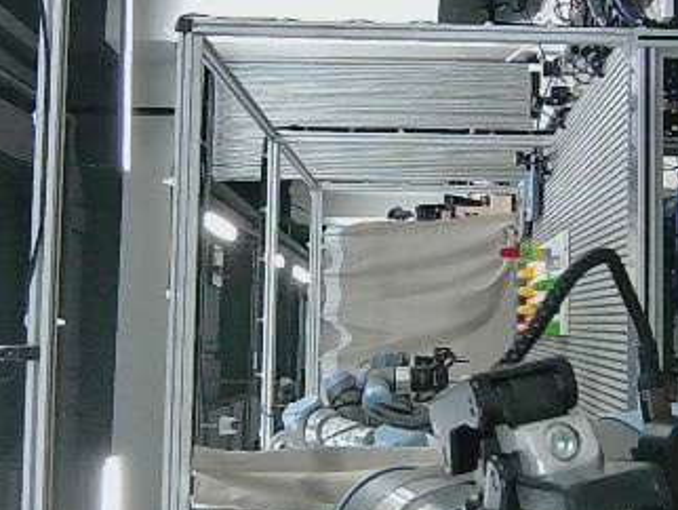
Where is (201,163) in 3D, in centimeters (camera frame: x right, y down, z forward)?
(-29.9, -20.0, 217.2)

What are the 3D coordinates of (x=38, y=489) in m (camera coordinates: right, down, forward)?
(-0.402, 0.317, 1.359)

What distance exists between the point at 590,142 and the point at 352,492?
214.5 centimetres

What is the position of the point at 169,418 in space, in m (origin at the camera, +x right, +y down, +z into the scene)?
(-0.337, 0.328, 1.996)

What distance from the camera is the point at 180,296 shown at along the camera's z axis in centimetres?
207.3

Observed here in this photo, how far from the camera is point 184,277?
2.087 m

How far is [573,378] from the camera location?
318 millimetres

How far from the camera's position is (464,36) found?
7.137 ft

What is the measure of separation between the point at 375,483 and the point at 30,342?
3.355 feet

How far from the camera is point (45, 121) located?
4.635 feet

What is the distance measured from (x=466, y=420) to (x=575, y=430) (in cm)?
4.4

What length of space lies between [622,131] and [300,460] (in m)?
0.994

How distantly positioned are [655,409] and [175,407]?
169.6cm

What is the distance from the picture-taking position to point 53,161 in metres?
1.412

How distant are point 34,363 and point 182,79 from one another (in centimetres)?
94.7

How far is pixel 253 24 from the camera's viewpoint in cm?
215.2

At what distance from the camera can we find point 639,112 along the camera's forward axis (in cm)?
198.4

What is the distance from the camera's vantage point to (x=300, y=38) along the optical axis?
7.156 feet
